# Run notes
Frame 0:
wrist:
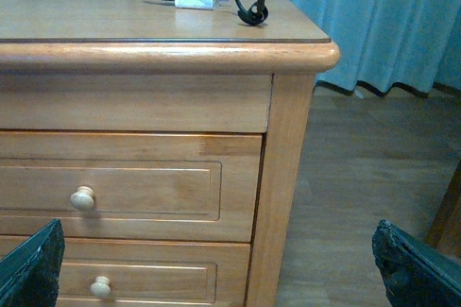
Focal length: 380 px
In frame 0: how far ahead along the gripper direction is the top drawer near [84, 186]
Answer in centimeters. 25
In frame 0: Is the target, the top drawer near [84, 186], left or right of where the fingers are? left
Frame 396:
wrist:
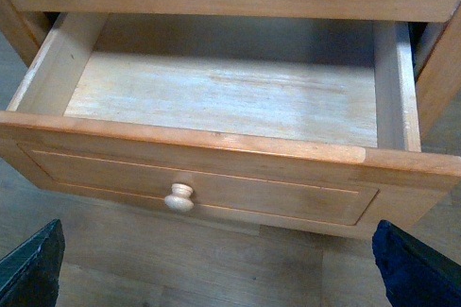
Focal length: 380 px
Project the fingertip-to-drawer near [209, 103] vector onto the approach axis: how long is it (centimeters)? 29
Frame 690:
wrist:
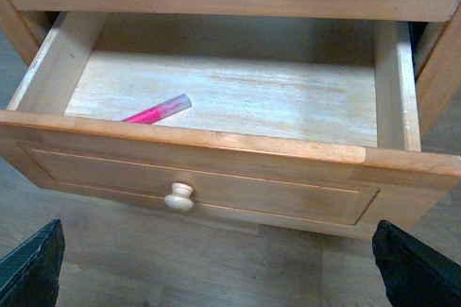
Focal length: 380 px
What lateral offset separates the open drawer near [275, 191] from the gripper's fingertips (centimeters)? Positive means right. 6
